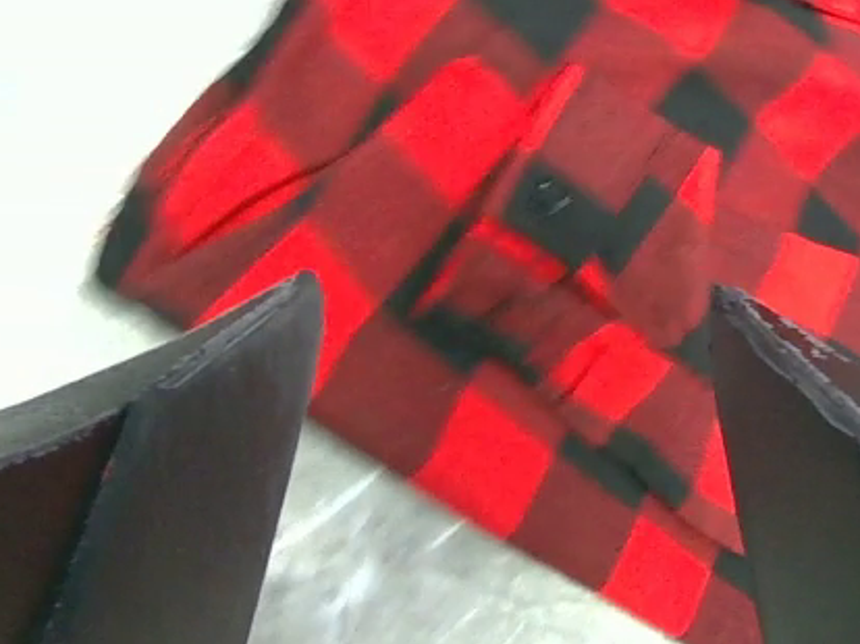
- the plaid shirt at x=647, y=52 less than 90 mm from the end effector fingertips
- No
